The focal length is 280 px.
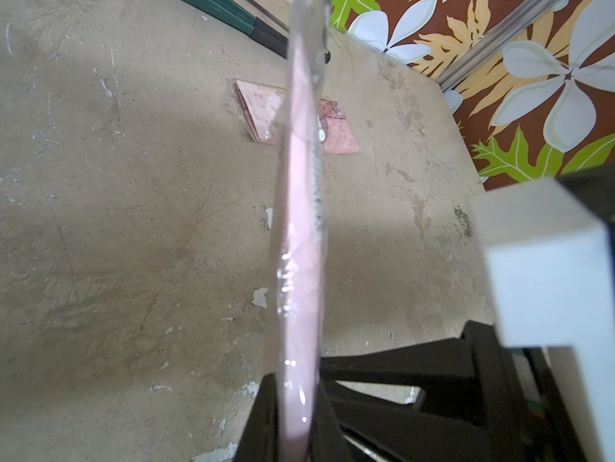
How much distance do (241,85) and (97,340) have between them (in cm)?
25.3

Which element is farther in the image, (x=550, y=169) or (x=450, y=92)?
(x=450, y=92)

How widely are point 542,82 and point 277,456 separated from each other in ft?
2.656

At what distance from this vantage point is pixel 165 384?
0.569 feet

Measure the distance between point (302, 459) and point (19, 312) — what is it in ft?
0.575

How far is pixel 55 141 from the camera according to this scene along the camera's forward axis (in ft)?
0.598

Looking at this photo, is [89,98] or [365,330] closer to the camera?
[89,98]

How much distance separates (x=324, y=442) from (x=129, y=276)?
170 millimetres

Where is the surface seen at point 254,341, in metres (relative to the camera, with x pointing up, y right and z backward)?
(-0.081, -0.042, -0.216)

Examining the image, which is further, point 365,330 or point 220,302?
point 365,330

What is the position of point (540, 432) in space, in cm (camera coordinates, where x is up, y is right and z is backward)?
(-6.2, 7.6, -9.5)

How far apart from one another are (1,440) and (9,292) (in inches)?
2.67

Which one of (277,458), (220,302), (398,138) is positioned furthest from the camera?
(398,138)

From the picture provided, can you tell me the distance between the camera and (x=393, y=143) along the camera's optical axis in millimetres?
457

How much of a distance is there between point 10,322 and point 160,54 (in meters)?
0.233

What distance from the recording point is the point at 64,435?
0.459ft

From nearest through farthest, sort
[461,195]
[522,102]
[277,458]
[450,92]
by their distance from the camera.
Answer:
[277,458] < [461,195] < [522,102] < [450,92]

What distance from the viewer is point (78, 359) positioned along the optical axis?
6.03 inches

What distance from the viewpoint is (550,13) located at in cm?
60.1

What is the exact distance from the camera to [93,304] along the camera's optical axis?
16.6 cm

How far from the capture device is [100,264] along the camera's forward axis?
0.573 feet

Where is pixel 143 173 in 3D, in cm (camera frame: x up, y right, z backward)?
(4.1, -12.7, -21.0)

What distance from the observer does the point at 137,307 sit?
17.9 cm
